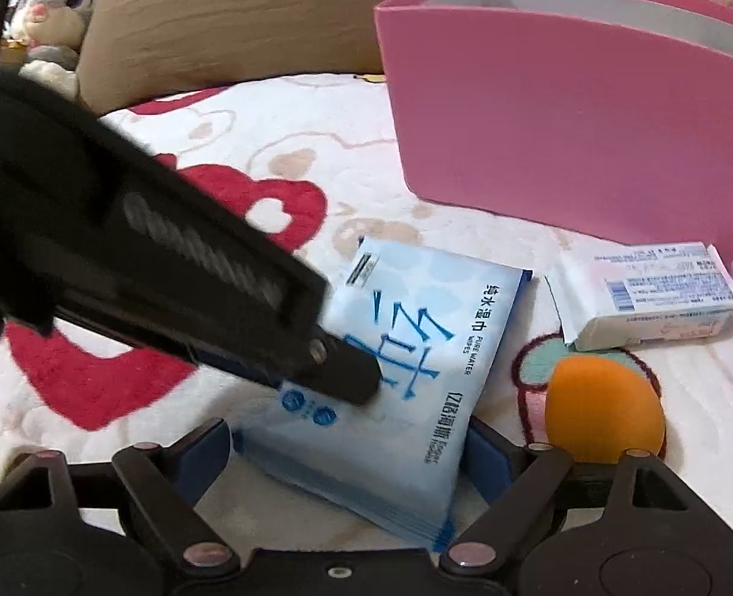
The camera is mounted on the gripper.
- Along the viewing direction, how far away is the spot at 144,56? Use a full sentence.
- In camera coordinates, the spot at 144,56 has a depth of 0.455 m.
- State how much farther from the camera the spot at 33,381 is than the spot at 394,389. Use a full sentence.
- The additional distance from the camera to the spot at 33,381, beyond the spot at 394,389, is 0.044 m.
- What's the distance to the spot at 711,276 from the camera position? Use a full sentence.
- From the viewpoint of this photo, the spot at 711,276 is 0.153 m away.
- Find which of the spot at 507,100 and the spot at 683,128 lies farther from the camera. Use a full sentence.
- Looking at the spot at 507,100 and the spot at 683,128, the one further back is the spot at 507,100.
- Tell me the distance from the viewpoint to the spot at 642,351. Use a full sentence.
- Judging by eye, the spot at 642,351 is 0.160 m from the camera.
